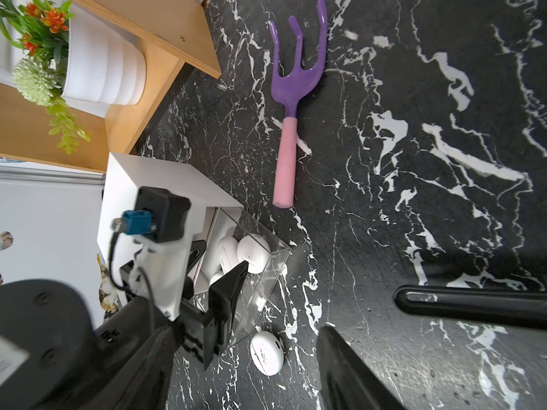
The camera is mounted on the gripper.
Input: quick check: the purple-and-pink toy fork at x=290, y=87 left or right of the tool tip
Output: Right.
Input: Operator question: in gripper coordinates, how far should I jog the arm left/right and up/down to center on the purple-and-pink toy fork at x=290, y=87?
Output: Go 0.054 m right and 0.085 m up.
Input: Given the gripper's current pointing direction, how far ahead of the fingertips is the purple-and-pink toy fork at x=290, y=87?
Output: 0.258 m or so.
